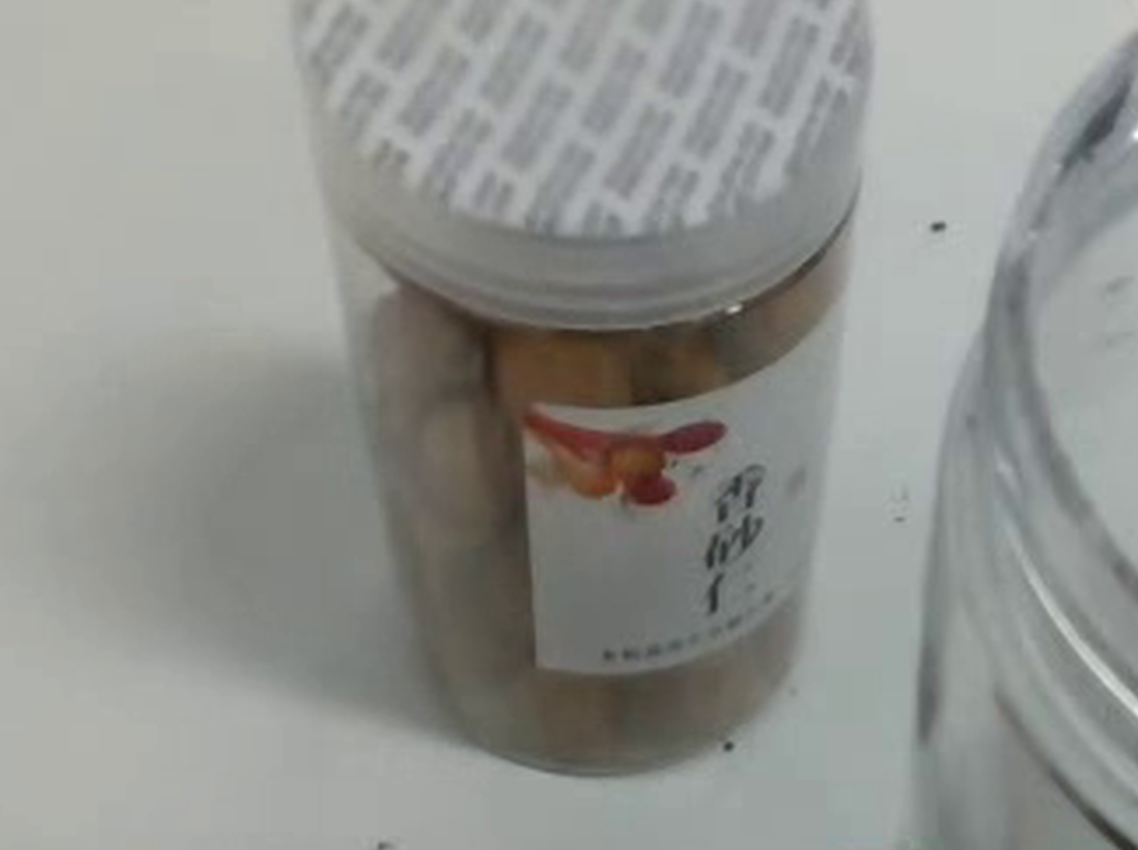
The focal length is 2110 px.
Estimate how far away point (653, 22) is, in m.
0.238
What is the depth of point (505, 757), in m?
0.323
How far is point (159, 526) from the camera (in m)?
0.338
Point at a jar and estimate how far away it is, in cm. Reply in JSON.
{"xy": [590, 92], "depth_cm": 23.2}
